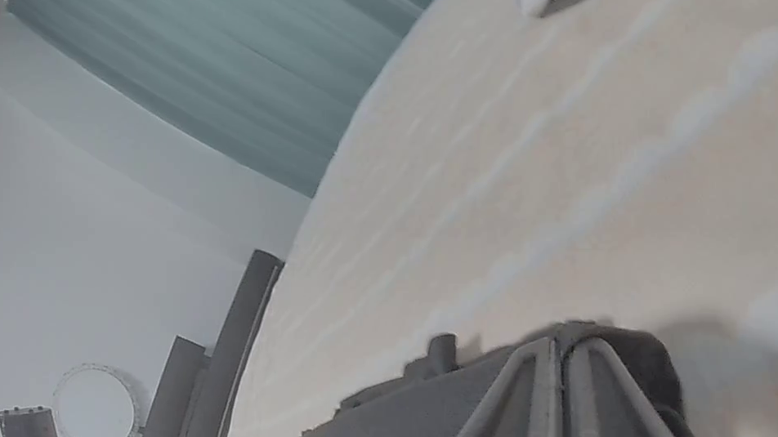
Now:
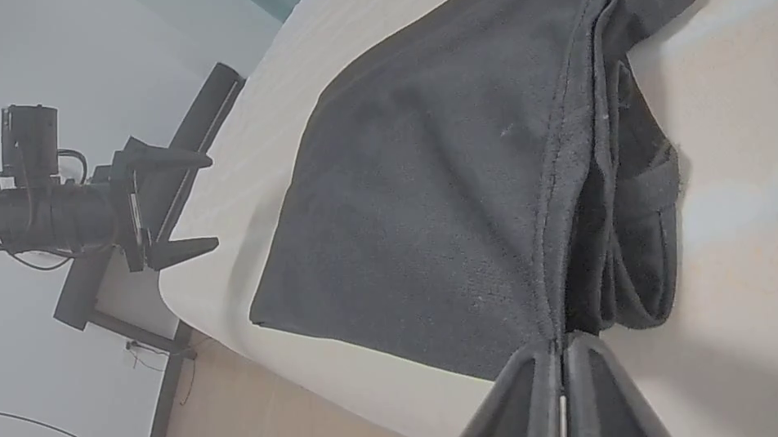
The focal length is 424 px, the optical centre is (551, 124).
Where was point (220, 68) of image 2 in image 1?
[259, 254]
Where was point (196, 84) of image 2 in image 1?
[237, 272]
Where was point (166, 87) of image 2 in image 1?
[208, 279]
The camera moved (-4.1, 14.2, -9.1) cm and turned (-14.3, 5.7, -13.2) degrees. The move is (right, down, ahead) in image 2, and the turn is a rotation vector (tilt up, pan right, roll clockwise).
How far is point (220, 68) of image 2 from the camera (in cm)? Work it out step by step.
Same point in image 1: (259, 254)
Lens distortion: too large to triangulate
Depth by eye ~ 207.9 cm
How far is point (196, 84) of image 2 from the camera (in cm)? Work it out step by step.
Same point in image 1: (237, 272)
Lens distortion: too large to triangulate
Depth by eye ~ 216.3 cm
